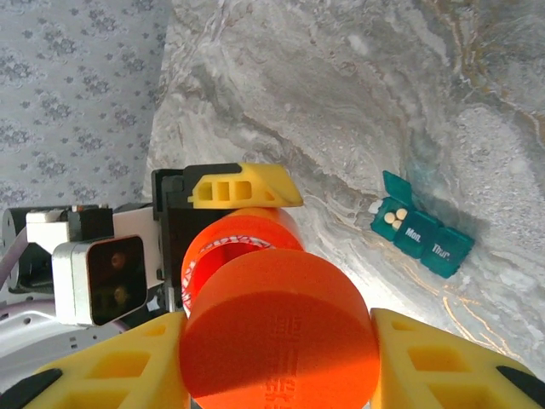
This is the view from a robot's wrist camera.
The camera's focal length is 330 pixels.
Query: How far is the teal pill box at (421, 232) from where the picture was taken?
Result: ~30.0 cm
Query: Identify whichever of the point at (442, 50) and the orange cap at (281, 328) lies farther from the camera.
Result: the point at (442, 50)
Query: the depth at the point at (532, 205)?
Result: ~26.1 cm
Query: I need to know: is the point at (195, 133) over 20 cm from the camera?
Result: yep
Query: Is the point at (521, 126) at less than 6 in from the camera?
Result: nope
